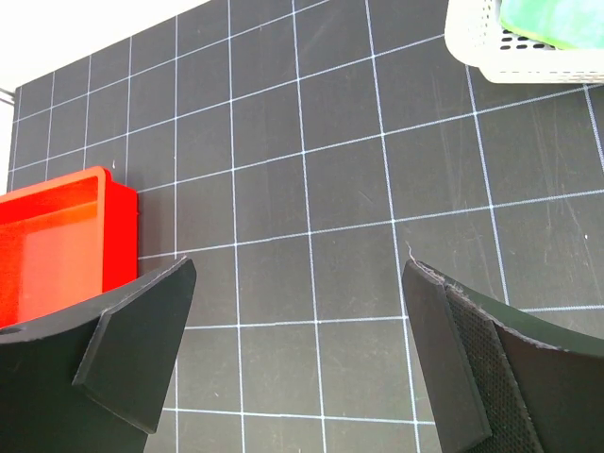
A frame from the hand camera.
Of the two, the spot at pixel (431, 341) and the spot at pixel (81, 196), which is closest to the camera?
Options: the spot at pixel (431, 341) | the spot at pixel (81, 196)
the spot at pixel (431, 341)
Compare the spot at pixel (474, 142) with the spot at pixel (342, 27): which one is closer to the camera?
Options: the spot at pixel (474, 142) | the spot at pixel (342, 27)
the spot at pixel (474, 142)
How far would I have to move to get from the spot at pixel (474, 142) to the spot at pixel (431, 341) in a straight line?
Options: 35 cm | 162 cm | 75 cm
35 cm
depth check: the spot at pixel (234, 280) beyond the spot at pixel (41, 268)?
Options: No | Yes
No
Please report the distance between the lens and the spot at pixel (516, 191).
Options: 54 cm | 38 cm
38 cm
